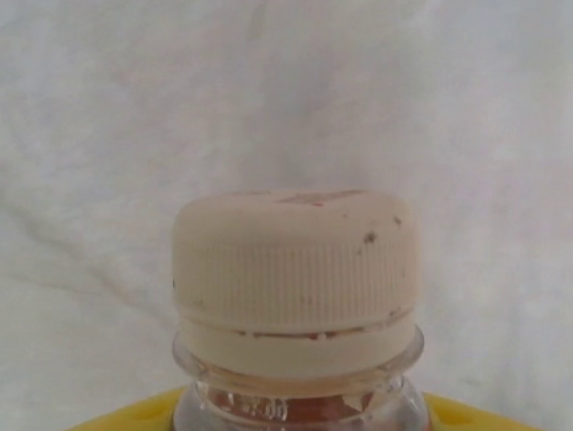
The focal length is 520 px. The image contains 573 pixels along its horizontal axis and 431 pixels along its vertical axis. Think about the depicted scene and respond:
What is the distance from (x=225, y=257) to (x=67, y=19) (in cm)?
11.9

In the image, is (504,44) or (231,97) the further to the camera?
(504,44)

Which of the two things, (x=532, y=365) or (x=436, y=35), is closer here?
(x=436, y=35)

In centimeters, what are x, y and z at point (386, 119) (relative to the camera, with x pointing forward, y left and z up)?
(21.8, -4.2, 4.0)

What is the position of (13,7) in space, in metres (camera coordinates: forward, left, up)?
(0.146, 0.075, 0.058)

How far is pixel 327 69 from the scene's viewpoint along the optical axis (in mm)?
201

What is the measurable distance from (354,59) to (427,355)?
0.442 ft

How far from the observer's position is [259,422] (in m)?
0.070

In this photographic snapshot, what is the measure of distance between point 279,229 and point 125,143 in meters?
0.110

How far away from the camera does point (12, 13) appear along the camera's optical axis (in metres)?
0.146

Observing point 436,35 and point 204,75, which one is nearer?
point 204,75

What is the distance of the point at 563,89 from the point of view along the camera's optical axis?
11.15 inches

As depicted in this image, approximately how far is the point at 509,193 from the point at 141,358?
19.5 cm

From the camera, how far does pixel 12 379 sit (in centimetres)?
14.9

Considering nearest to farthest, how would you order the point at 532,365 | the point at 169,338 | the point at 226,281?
the point at 226,281, the point at 169,338, the point at 532,365

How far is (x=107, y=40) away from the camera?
159 mm

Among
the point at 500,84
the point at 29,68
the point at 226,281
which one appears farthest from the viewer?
the point at 500,84

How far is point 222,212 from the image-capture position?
7.2cm

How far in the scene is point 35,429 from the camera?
0.152 m

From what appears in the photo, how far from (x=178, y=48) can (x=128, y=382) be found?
108 mm

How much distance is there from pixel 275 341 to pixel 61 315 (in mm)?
110

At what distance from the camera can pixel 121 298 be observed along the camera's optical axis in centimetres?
16.4

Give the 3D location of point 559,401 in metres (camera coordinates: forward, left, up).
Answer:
(0.295, -0.158, -0.107)
